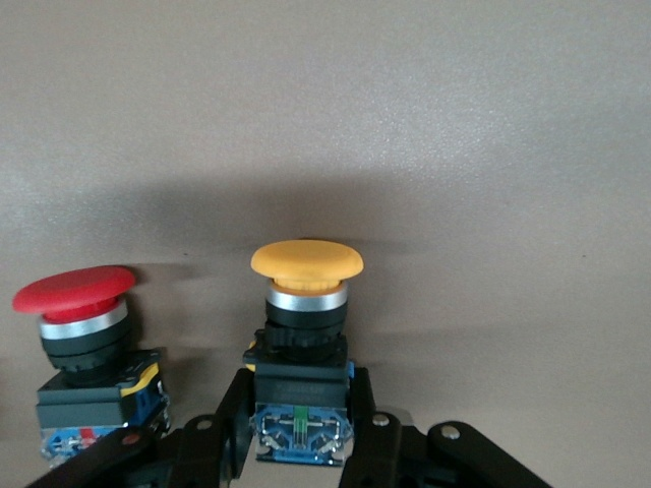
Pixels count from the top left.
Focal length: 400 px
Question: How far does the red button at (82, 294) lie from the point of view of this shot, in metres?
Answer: I'd estimate 0.139 m.

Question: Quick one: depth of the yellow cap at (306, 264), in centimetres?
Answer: I'd say 13.5 cm.

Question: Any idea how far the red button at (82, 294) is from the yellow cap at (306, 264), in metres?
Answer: I'd say 0.081 m.

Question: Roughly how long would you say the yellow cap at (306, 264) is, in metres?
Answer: That's around 0.039 m.

